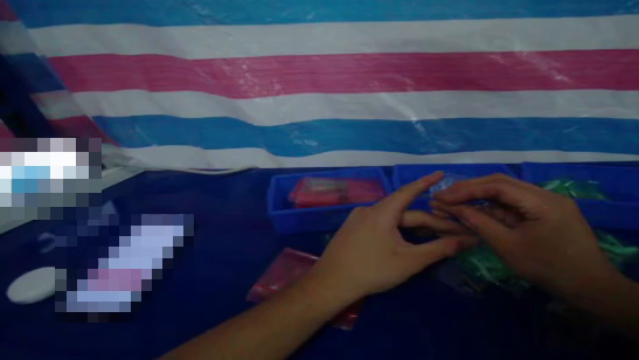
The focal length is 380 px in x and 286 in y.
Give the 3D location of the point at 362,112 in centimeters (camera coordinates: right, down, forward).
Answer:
(6.5, -13.6, 56.5)

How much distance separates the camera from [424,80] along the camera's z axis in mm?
535

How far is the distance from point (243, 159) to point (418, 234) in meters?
0.378

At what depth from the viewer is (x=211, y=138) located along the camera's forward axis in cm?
64.1

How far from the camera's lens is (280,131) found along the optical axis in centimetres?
59.3

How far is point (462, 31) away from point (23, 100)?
2.152 ft

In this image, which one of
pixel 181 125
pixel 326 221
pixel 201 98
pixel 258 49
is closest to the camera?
pixel 326 221

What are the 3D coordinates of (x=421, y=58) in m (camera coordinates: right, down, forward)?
(0.142, -0.225, 0.510)

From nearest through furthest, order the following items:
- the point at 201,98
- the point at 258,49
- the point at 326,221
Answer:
the point at 326,221, the point at 258,49, the point at 201,98

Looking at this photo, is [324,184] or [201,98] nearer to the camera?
[324,184]

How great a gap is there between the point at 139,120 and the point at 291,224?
39.5 cm

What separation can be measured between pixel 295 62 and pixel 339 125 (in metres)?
0.139

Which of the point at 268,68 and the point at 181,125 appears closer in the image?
the point at 268,68

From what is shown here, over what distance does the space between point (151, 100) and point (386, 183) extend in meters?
0.411

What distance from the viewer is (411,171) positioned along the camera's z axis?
49.7cm

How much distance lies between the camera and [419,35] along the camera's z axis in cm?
50.0

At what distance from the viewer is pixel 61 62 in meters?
0.582

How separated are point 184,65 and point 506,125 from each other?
0.488 metres

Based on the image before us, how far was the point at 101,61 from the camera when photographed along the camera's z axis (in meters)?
0.559

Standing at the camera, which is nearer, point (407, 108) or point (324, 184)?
point (324, 184)

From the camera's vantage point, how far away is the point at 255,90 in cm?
54.1

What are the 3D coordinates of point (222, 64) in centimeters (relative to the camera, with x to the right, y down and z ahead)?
(-13.1, -20.7, 50.7)

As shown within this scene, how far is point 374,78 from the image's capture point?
1.750ft
